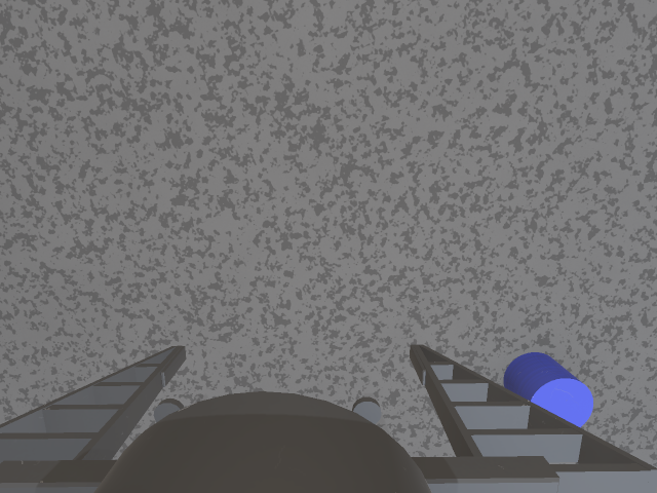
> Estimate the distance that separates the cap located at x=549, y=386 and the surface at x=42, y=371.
10.1 in.
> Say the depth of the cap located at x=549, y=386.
6.4 in.
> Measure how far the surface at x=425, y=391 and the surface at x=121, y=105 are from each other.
8.2 in.
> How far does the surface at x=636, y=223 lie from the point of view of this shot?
6.8 in.
